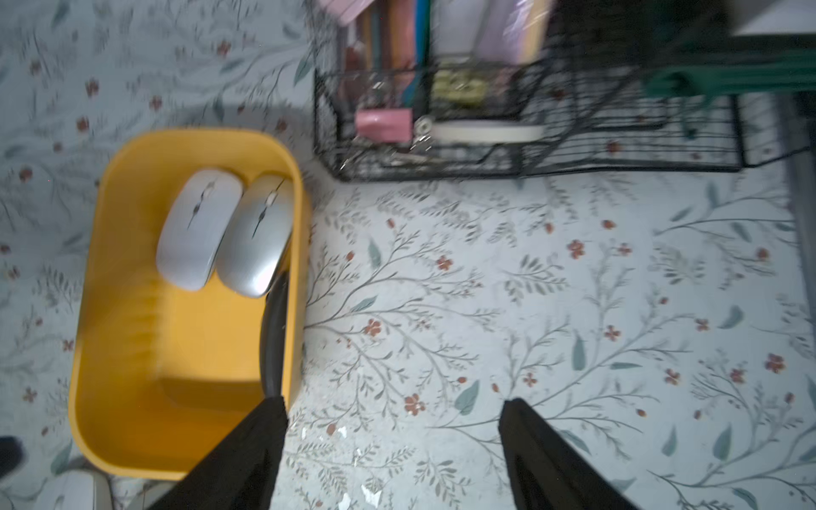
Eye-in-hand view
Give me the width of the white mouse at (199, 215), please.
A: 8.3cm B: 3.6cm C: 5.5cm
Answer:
C
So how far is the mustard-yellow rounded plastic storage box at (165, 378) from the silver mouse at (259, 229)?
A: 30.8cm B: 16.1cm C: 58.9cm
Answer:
B
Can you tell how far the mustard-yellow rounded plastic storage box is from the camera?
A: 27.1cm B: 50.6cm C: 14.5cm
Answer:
A
